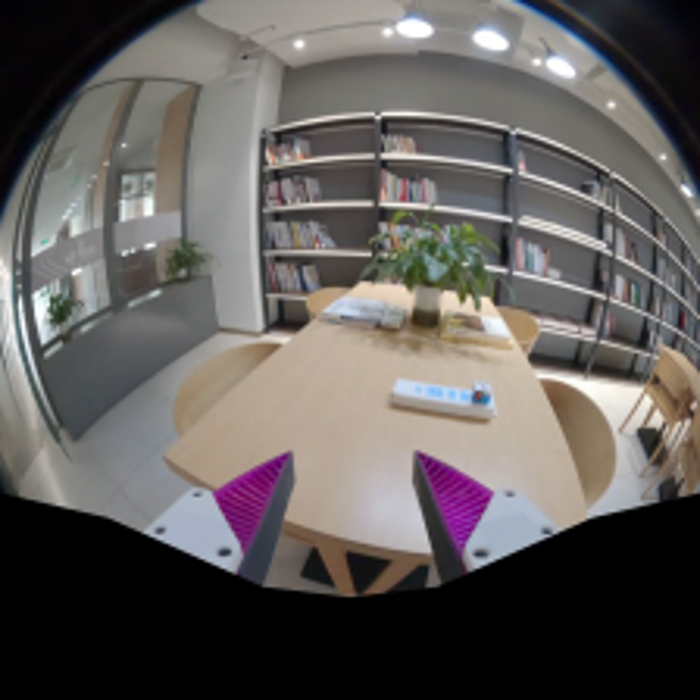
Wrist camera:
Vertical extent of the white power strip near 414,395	0.032 metres
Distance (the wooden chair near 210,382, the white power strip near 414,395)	0.497 metres
